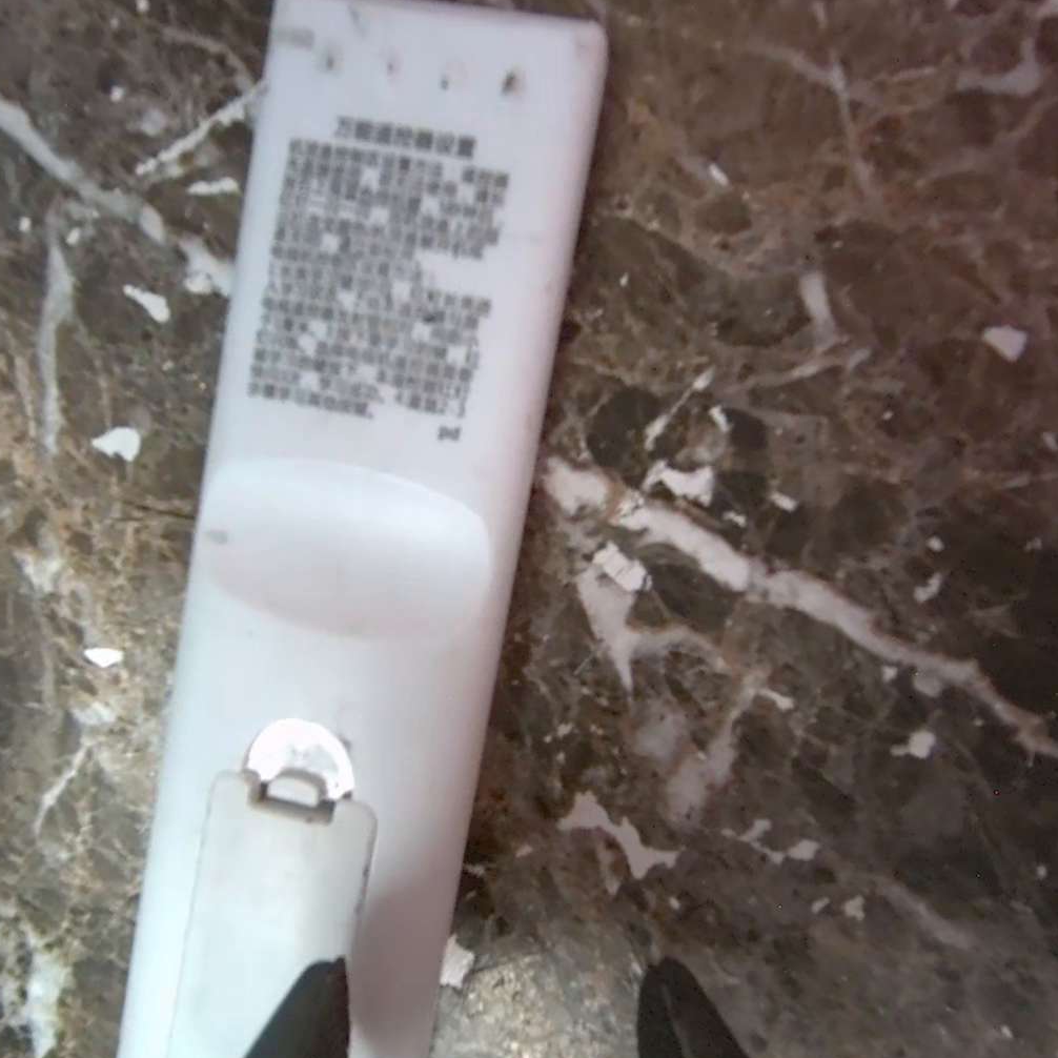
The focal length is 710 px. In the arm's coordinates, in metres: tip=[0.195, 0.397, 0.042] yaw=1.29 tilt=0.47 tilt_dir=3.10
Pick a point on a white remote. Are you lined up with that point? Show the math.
White remote: pixel (423, 147)
Spot straight below the gripper: (499, 910)
Error right in the image ≈ -0.009 m
Error up in the image ≈ 0.109 m
Image right, in the arm's axes = (cos(yaw), sin(yaw)) = (cos(1.29), sin(1.29)) = (0.277, 0.961)
Image up, in the arm's axes = (-sin(yaw), cos(yaw)) = (-0.961, 0.277)
Move = error right * image right + error up * image up = -0.009 * (0.277, 0.961) + 0.109 * (-0.961, 0.277) = (-0.107, 0.022) m
New position = tip + move = (0.195, 0.397) + (-0.107, 0.022) = (0.088, 0.419) m
Distance to move = sqrt((-0.107)^2 + 0.022^2) = 0.109 m
Lined up (within 0.02 m)? 0.109 >= 0.02, so no
